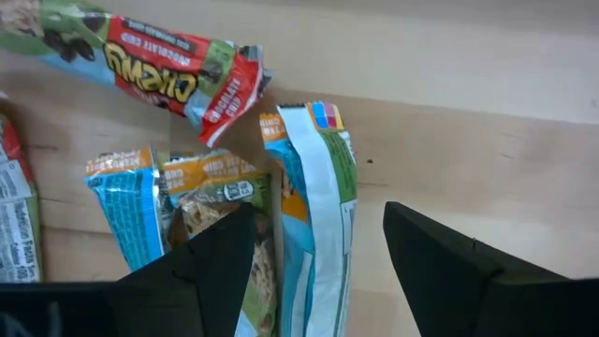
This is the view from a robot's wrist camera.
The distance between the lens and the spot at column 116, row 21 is 97 millimeters.
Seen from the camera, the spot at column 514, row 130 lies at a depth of 119 millimeters.
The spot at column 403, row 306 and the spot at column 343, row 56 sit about 116 millimeters from each other.
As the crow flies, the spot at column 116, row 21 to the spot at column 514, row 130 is 149 millimeters.
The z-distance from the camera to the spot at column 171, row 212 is 121 millimeters.
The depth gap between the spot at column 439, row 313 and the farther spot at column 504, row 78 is 39 millimeters.
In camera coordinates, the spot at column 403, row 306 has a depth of 142 millimeters.
